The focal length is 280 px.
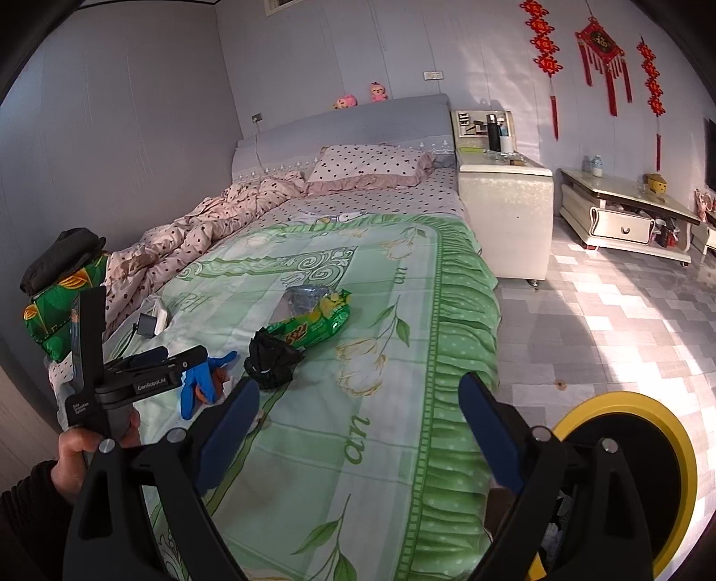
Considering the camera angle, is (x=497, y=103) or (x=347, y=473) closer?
(x=347, y=473)

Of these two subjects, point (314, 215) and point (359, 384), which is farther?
point (314, 215)

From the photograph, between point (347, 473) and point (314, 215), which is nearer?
point (347, 473)

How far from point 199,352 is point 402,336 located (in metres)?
0.284

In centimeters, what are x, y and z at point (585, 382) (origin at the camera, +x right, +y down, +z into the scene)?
(84.0, 28.7, 72.5)

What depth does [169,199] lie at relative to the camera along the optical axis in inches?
66.42

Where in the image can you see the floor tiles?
(627, 322)

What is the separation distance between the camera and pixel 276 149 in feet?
6.668

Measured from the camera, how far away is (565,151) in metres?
1.508

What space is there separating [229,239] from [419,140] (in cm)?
140.6

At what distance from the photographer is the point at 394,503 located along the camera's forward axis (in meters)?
0.217

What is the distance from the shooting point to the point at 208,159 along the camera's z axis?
6.480 feet

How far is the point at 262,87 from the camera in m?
1.935

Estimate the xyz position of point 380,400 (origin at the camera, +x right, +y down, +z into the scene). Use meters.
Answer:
(0.028, 0.120, 0.331)

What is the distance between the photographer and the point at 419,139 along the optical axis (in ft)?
5.361

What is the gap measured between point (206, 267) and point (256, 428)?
0.727 meters

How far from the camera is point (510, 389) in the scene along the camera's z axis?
2.670 feet

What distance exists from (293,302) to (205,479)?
0.376 meters
